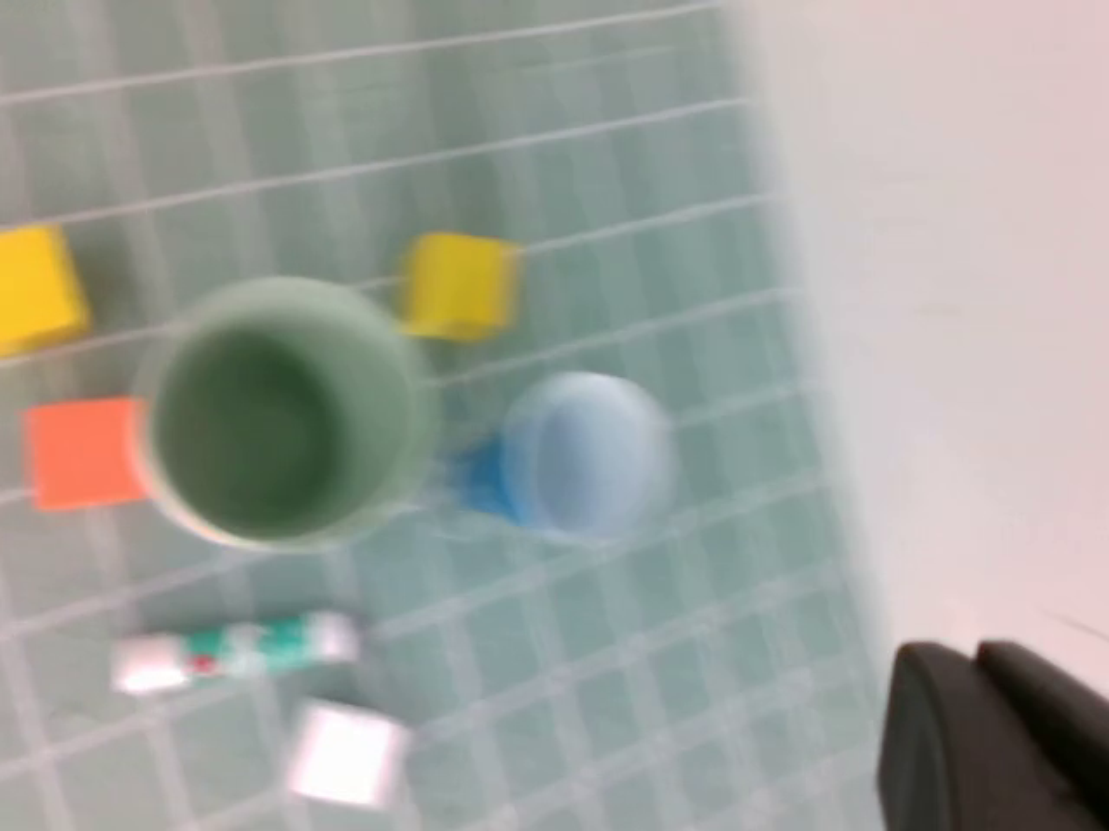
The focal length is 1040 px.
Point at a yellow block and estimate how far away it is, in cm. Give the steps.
Pixel: (44, 310)
Opposite edges: (44, 227), (44, 343)
Apparent size = 343 - 227 = 116 px
Actual size: about 4.1 cm
Depth = focal length * actual size / apparent size = 1040 * 4.1 / 116 = 36.8 cm
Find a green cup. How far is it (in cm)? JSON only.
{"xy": [290, 423], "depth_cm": 42.5}
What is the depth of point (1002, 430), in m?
0.459
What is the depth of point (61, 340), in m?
0.395
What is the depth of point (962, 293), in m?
0.464
